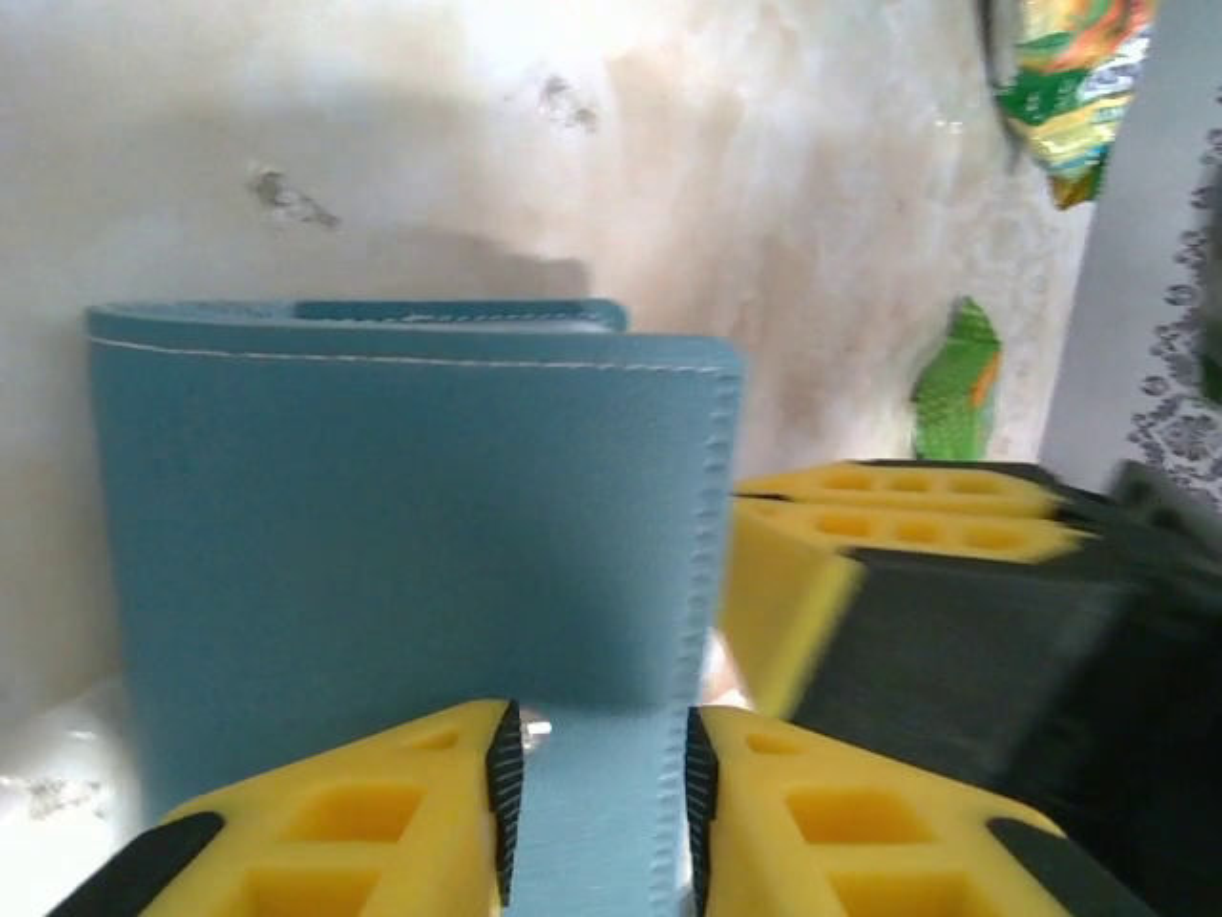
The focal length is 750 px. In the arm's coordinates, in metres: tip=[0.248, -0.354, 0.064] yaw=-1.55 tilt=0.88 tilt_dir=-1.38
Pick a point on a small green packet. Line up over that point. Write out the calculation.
Small green packet: at (957, 386)
Going straight down, the gripper lands at: (572, 720)
Error right in the picture ≈ 0.232 m
Error up in the picture ≈ 0.002 m
Picture right, in the arm's axes = (cos(yaw), sin(yaw)) = (cos(-1.55), sin(-1.55)) = (0.021, -1.000)
Picture up, in the arm's axes = (-sin(yaw), cos(yaw)) = (1.000, 0.021)
Move = error right × picture right + error up × picture up = 0.232 × (0.021, -1.000) + 0.002 × (1.000, 0.021) = (0.007, -0.232) m
New position = tip + move = (0.248, -0.354) + (0.007, -0.232) = (0.255, -0.586) m
Distance to move = √(0.007² + (-0.232)²) = 0.232 m
Lined up before moving (within 0.02 m)? 0.232 ≥ 0.02, so no
